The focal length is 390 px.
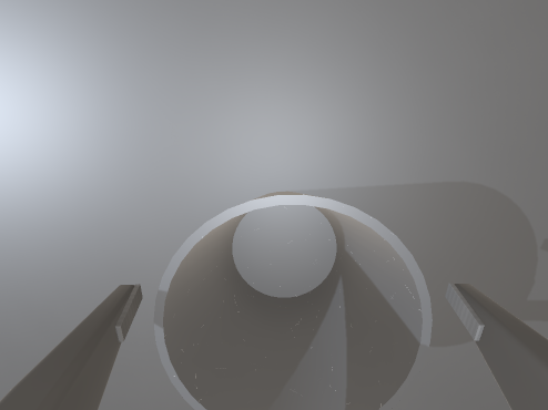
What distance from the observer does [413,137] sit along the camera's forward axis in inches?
7.85

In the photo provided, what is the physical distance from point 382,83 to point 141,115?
12.1 centimetres

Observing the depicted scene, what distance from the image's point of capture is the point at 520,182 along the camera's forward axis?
204 mm

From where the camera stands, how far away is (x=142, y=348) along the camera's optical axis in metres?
0.222

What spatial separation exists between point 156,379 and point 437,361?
6.55 inches

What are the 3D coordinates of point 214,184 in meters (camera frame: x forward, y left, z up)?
(0.204, 0.032, 0.011)

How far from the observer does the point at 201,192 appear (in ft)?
0.671

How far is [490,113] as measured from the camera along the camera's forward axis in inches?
7.77

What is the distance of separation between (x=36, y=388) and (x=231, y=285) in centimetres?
12.2

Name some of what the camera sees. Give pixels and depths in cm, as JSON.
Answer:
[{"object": "cup", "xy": [293, 319], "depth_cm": 19.2}]

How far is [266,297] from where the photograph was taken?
0.209 m

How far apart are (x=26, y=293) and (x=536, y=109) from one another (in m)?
0.289

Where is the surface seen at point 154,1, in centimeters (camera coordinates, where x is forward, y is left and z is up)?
(18.7, 5.7, 9.6)

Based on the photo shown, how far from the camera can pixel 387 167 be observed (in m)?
0.202

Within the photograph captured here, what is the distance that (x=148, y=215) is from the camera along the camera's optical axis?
0.679 ft
